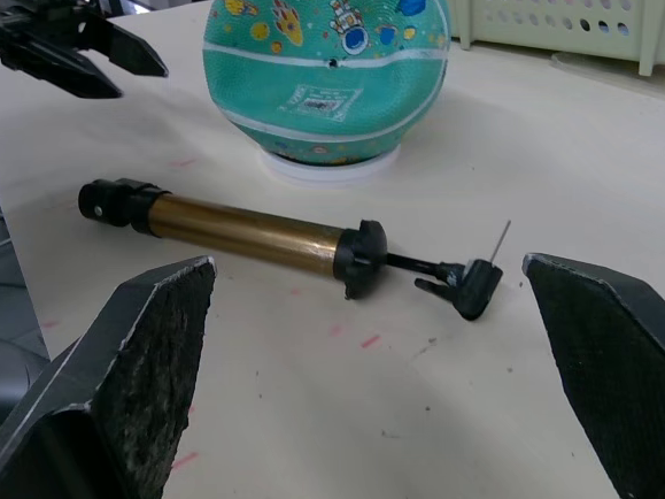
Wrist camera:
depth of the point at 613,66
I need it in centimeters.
The camera is 48.2 cm from the point at 613,66.
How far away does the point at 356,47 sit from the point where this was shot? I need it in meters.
It's roughly 0.291 m from the lens.
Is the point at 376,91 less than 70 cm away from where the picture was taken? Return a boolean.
true
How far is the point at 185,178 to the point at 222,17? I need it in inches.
Approximately 4.6 in.
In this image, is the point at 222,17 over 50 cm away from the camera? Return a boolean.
false
